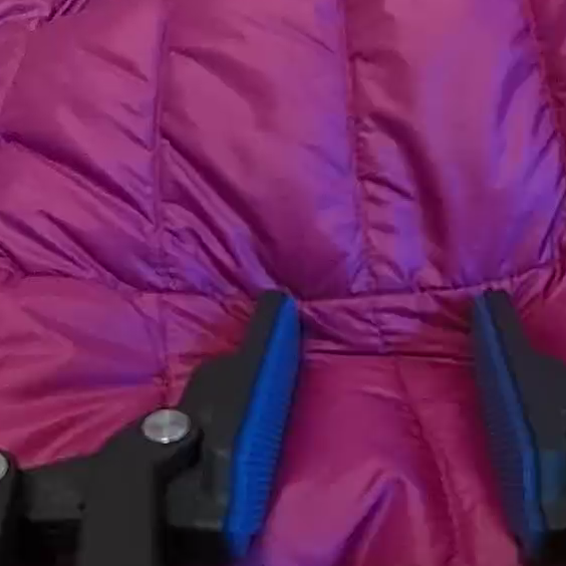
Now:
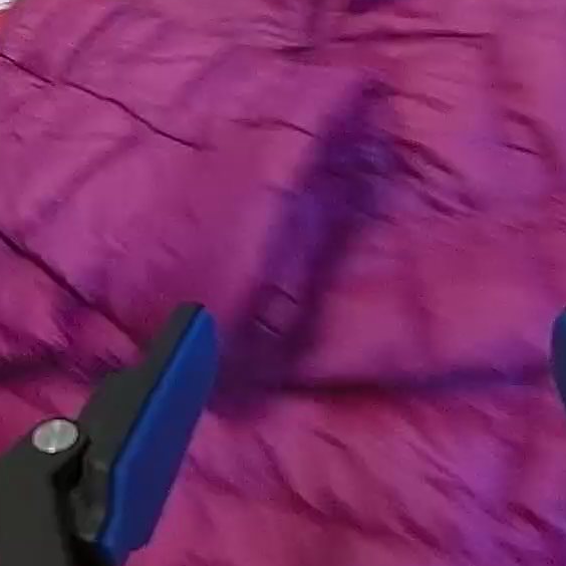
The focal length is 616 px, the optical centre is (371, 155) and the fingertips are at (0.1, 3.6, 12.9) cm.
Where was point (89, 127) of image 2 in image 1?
out of view
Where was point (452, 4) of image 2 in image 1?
out of view
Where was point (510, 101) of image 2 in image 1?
[362, 63]
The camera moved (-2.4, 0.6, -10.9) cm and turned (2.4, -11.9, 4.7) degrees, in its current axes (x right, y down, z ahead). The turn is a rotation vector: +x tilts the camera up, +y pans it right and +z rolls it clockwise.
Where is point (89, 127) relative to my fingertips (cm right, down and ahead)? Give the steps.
In image 1: out of view, so can't triangulate
Estimated depth ≈ 26.3 cm
Right of the camera ≈ -13.0 cm
Down from the camera ≈ -1.3 cm
Offset = (right, down, depth) − fingertips = (-13.0, -1.3, 26.3) − (0.1, 3.6, 12.9) = (-13.1, -4.9, 13.4) cm
Is that point where the fingertips would close? no
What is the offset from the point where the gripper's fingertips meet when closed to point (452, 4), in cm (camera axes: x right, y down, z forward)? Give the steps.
In image 1: out of view, so can't triangulate
Estimated depth ≈ 29.6 cm
Right of the camera ≈ 4.0 cm
Down from the camera ≈ -7.4 cm
Offset = (right, down, depth) − fingertips = (4.0, -7.4, 29.6) − (0.1, 3.6, 12.9) = (3.9, -11.0, 16.7) cm
Is that point where the fingertips would close? no
